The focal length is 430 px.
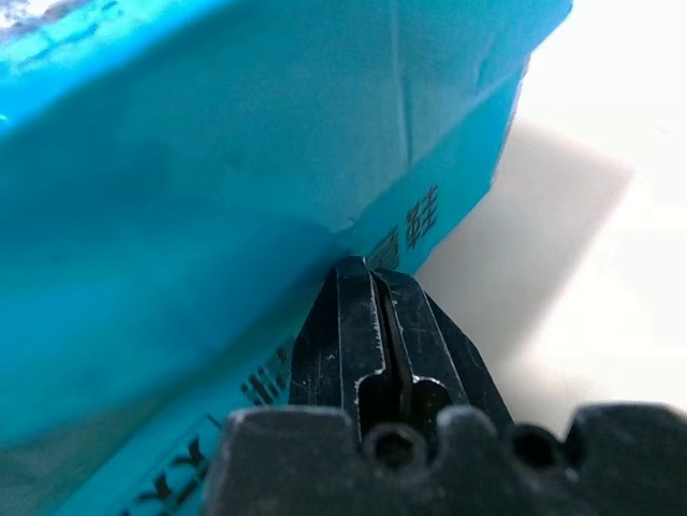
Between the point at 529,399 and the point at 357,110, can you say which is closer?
the point at 357,110

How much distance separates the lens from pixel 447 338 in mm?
69

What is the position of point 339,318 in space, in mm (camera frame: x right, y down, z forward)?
(0, 10, 70)

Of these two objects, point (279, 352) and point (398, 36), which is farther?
point (279, 352)

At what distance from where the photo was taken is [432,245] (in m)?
0.144

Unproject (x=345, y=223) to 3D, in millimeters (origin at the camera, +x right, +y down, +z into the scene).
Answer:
(1, -7, 83)

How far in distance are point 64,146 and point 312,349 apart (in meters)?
0.045

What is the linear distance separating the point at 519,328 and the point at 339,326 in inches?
3.42

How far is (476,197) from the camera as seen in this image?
0.152 meters

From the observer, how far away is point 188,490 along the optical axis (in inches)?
3.29

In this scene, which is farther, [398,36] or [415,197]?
[415,197]

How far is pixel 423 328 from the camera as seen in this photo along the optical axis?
6.9 cm

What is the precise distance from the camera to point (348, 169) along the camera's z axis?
0.256ft

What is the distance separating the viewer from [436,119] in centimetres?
8.5

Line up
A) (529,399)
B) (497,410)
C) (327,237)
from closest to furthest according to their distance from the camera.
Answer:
(497,410) → (327,237) → (529,399)

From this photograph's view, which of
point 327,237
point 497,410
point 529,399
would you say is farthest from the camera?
point 529,399

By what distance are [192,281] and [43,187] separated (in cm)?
2.4

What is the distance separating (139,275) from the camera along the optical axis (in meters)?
0.062

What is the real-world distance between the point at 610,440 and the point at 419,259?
93mm

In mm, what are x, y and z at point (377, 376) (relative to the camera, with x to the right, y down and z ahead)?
(6, 17, 61)

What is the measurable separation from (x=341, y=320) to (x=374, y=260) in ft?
0.117

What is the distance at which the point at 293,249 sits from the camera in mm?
80

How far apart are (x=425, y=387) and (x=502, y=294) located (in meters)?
0.089
